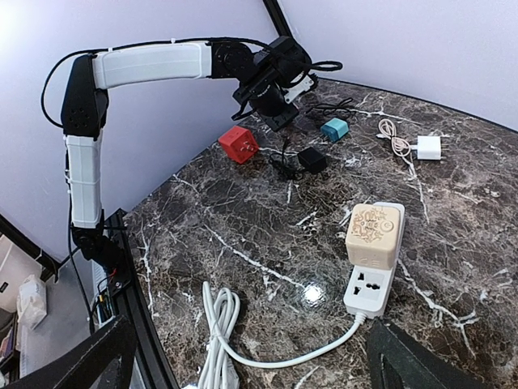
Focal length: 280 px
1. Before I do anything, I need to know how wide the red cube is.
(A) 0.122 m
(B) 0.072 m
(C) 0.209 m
B
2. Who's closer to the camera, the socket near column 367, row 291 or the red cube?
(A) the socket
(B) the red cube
A
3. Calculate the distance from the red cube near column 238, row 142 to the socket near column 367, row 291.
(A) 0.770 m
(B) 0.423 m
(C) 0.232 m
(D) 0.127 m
B
